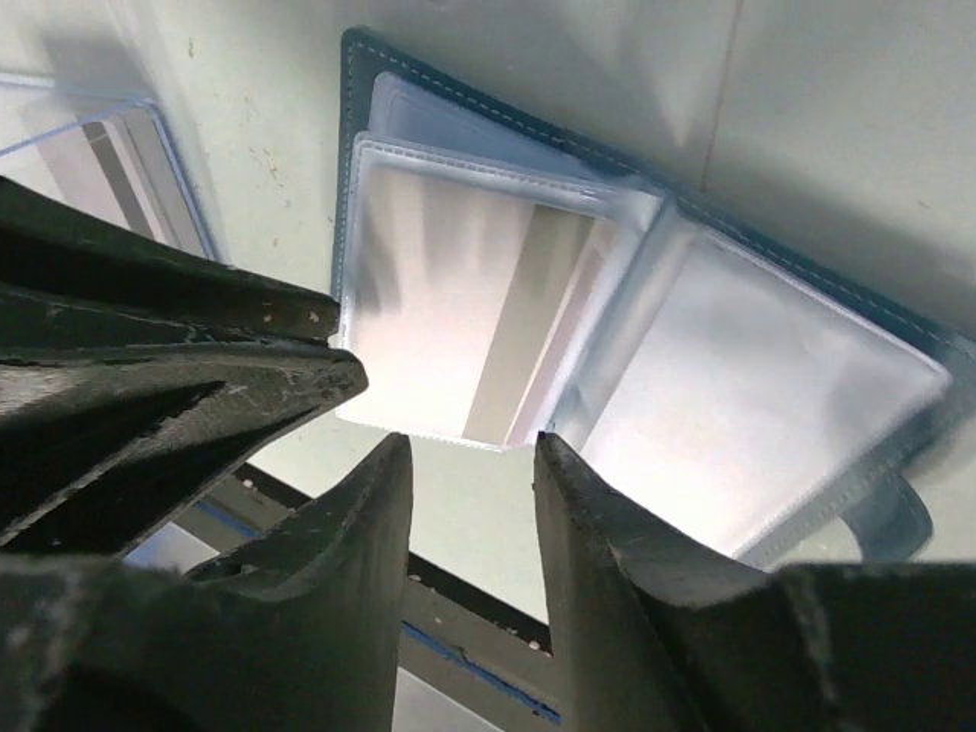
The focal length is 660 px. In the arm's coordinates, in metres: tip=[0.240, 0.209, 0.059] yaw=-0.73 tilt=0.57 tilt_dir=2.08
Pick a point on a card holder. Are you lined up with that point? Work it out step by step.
Card holder: at (741, 382)
Where the gripper would land: (536, 367)
Error right in the image ≈ 0.047 m
Error up in the image ≈ 0.013 m, after correcting for the viewing angle (in raw pixels, the point is below the landing spot)
Image right, in the arm's axes = (cos(yaw), sin(yaw)) = (cos(-0.73), sin(-0.73)) = (0.745, -0.667)
Image up, in the arm's axes = (-sin(yaw), cos(yaw)) = (0.667, 0.745)
Move = error right × image right + error up × image up = 0.047 × (0.745, -0.667) + 0.013 × (0.667, 0.745) = (0.044, -0.022) m
Target = tip + move = (0.240, 0.209) + (0.044, -0.022) = (0.284, 0.187) m
Distance to move = √(0.044² + (-0.022)²) = 0.049 m
Lined up (within 0.02 m)? 0.049 ≥ 0.02, so no
